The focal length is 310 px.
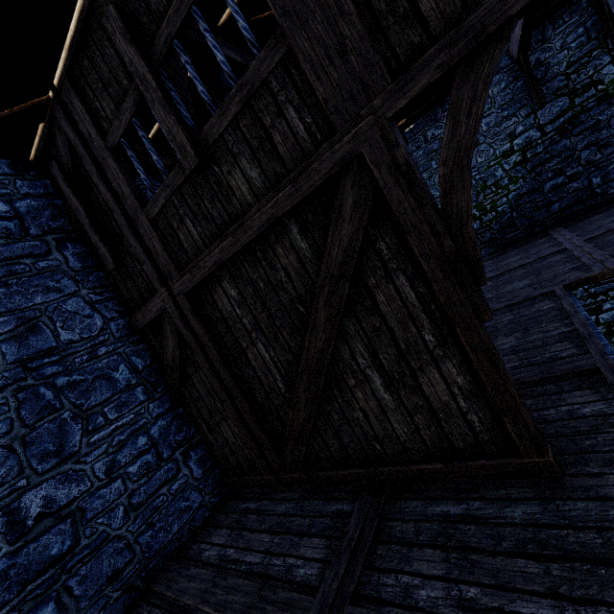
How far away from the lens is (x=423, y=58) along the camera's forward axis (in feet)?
6.26

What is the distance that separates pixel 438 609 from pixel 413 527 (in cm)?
66

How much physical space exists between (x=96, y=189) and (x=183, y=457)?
4026mm

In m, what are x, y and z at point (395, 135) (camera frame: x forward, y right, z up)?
(2.12, 0.61, 1.18)

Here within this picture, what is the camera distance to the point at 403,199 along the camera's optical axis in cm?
221

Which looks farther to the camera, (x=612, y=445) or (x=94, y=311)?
(x=94, y=311)

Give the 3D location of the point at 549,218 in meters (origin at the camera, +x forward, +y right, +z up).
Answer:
(10.88, 8.59, 3.15)

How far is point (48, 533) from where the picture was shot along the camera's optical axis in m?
3.35

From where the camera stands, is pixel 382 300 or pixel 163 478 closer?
pixel 382 300

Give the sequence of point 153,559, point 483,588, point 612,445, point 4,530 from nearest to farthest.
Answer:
point 483,588
point 612,445
point 4,530
point 153,559

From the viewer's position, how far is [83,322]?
4344mm

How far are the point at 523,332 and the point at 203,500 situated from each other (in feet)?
18.4

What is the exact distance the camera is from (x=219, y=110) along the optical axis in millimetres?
2771

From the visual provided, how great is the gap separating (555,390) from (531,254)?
7.24 meters

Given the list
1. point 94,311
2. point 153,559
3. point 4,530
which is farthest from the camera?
point 94,311

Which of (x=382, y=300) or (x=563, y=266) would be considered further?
(x=563, y=266)

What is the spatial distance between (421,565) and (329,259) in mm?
2502

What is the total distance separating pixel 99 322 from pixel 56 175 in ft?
6.99

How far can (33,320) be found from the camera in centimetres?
394

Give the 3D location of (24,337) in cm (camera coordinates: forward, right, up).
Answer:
(381, -351, -38)

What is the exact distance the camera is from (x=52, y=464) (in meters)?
3.57

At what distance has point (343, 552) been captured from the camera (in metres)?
2.74

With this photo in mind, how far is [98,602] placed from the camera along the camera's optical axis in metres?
3.43
